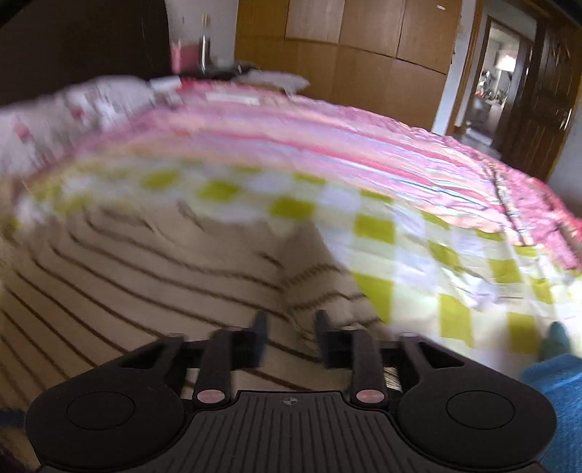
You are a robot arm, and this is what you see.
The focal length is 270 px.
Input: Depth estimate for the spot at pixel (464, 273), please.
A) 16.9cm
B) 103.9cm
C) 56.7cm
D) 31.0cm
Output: D) 31.0cm
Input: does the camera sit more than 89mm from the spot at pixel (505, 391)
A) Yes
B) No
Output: B) No
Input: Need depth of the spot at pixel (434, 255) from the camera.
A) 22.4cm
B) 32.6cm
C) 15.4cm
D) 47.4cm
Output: B) 32.6cm
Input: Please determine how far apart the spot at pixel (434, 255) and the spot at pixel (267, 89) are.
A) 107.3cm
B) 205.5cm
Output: A) 107.3cm
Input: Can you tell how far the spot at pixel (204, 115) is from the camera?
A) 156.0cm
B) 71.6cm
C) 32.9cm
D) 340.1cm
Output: B) 71.6cm
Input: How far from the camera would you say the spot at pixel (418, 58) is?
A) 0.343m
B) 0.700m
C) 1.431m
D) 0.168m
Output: C) 1.431m
